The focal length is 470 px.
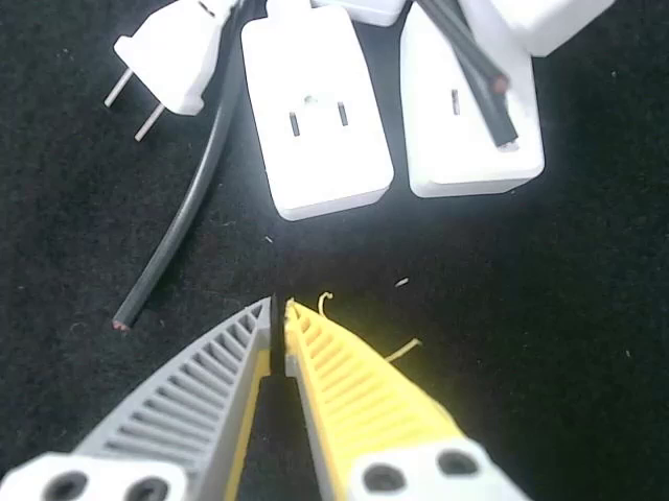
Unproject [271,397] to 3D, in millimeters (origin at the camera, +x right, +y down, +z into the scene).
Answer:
(-14, 41, 128)

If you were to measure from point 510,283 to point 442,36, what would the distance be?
0.227ft

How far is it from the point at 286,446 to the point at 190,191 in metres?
0.07

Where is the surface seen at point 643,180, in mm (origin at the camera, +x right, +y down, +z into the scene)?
(93, -18, 138)

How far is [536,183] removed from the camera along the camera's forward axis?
0.14 m

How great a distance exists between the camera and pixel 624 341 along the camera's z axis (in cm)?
13.4

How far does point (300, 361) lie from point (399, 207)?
5.4 centimetres

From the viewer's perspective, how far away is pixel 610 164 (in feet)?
0.45

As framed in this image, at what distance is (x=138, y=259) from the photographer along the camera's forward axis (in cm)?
13.1

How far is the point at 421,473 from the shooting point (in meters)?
0.07

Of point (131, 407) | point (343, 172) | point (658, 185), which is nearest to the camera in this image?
point (131, 407)

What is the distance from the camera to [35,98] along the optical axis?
0.13 metres

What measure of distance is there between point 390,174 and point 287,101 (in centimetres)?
3.2

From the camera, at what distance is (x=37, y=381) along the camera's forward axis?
0.13 metres

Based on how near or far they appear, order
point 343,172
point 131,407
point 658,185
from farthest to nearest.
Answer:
point 658,185, point 343,172, point 131,407

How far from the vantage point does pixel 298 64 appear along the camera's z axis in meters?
0.12

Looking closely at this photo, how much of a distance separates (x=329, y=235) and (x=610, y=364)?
8.7 centimetres

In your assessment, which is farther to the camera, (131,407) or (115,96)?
(115,96)

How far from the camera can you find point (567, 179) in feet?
0.45

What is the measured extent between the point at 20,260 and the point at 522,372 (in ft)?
0.46

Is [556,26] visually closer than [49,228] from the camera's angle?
Yes

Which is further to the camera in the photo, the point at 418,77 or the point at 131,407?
the point at 418,77

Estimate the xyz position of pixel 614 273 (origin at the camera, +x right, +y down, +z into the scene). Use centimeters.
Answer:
(8.3, 0.9, 13.6)
